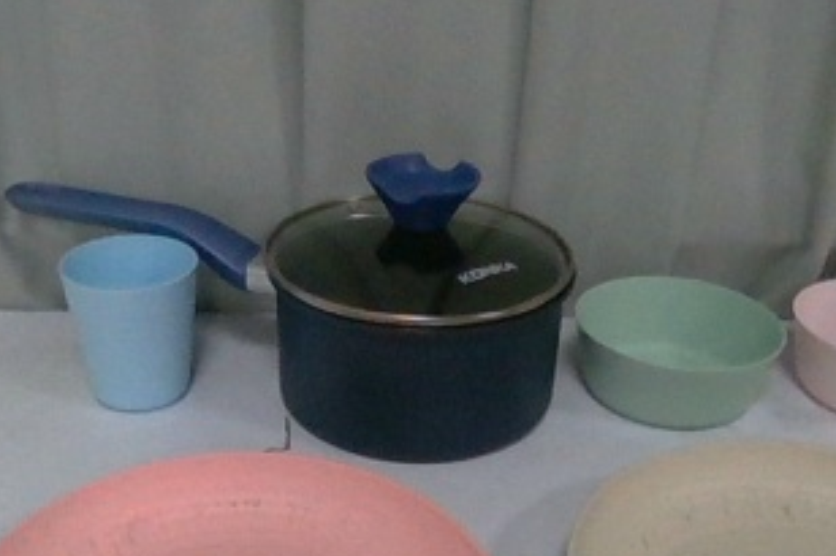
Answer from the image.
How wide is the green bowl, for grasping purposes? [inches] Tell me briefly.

The width of the green bowl is 4.4 inches.

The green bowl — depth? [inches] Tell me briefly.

The distance from the camera to the green bowl is 26.1 inches.

